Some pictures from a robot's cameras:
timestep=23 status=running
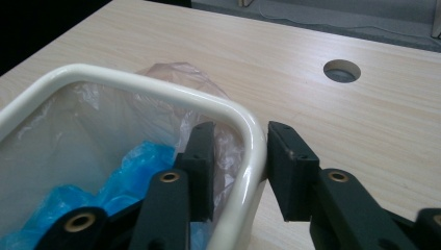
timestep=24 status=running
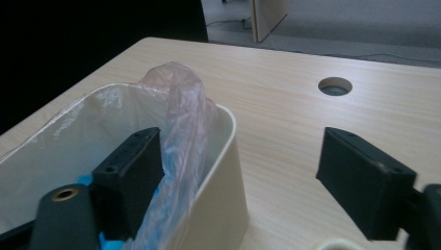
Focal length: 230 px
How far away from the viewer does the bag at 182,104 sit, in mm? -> Approximately 168 millimeters.
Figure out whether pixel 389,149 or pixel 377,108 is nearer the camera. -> Pixel 389,149.
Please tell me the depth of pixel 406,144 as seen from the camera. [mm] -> Approximately 267 millimeters.
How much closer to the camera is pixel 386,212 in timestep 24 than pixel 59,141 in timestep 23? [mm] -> 102 millimeters.
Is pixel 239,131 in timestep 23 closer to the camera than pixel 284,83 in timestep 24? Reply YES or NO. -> YES.
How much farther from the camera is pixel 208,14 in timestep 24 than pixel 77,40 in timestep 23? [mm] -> 1996 millimeters.
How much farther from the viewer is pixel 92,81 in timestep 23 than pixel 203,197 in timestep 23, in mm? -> Approximately 76 millimeters.
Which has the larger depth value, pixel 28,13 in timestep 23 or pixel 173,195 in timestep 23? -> Pixel 28,13 in timestep 23.
